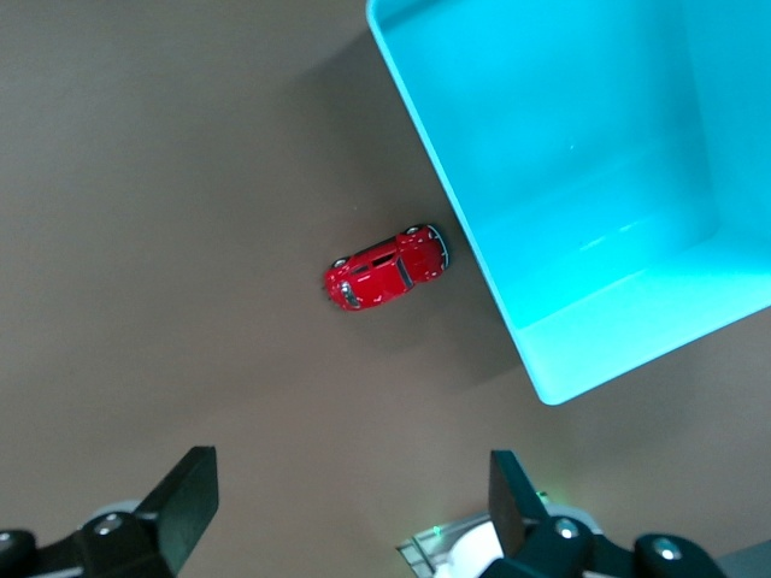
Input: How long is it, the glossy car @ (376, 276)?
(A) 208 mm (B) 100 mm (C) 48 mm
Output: (B)
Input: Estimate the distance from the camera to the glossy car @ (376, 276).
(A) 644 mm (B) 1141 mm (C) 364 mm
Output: (C)
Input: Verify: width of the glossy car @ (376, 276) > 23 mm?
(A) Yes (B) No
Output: (A)
